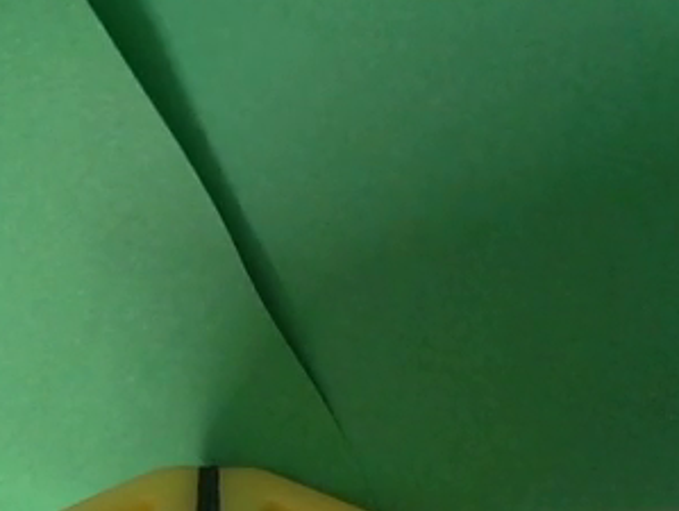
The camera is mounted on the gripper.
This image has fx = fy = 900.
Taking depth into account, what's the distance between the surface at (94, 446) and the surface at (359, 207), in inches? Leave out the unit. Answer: 1.7
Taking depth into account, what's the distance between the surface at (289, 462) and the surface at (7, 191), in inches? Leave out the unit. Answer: 1.6
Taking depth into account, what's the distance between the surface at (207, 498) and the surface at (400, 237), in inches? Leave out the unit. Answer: 1.2
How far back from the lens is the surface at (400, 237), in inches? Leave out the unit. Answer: 3.2
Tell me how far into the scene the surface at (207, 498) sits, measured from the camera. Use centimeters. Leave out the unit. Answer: 8.3
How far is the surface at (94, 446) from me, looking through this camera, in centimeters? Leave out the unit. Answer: 9.9
